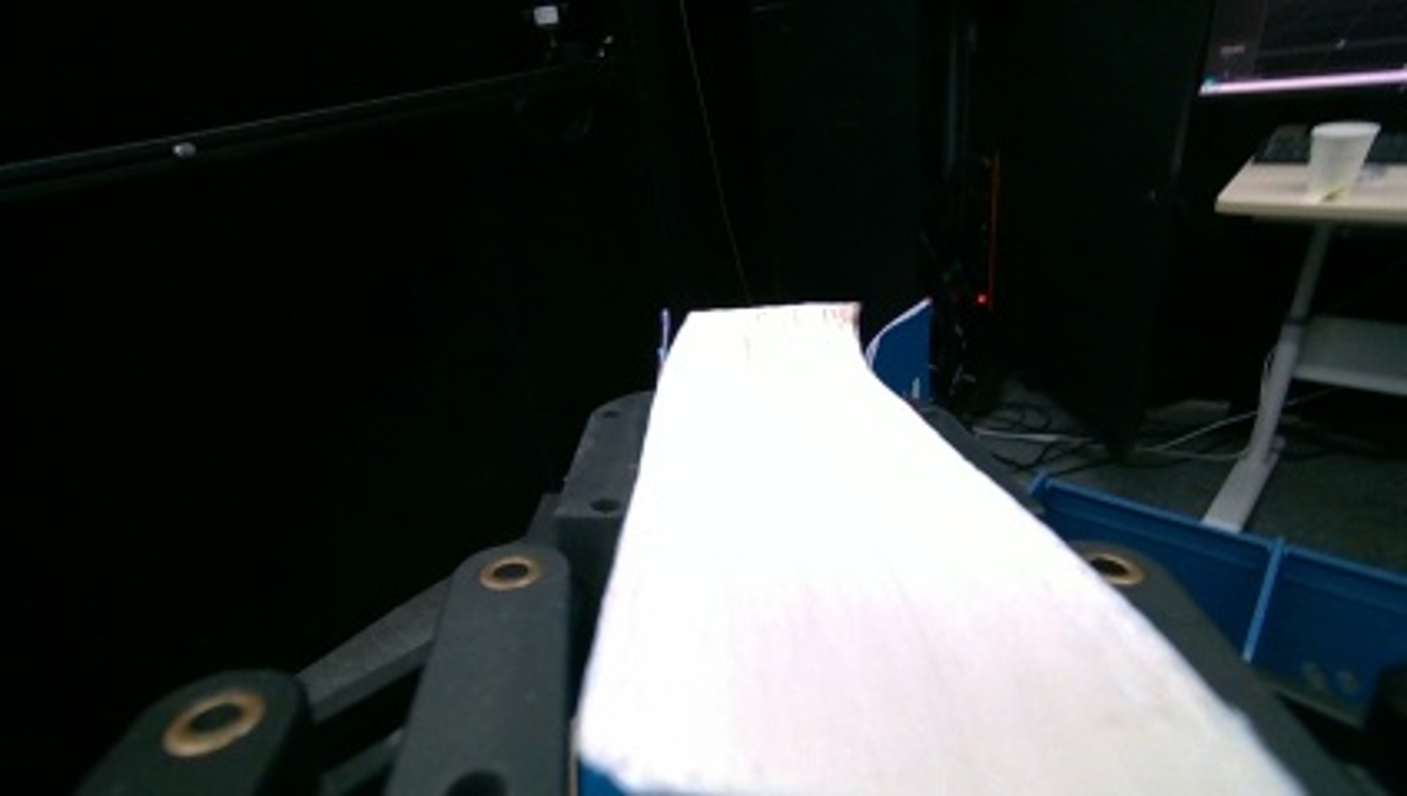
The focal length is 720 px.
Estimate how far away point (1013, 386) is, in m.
2.075
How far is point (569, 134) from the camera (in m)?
1.370
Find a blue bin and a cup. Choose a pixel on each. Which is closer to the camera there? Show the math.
Blue bin: at (1262, 562), depth: about 26.3 cm
Cup: at (1338, 157), depth: about 109.7 cm
Depths: 26.3 < 109.7
Answer: blue bin
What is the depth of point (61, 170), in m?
0.838
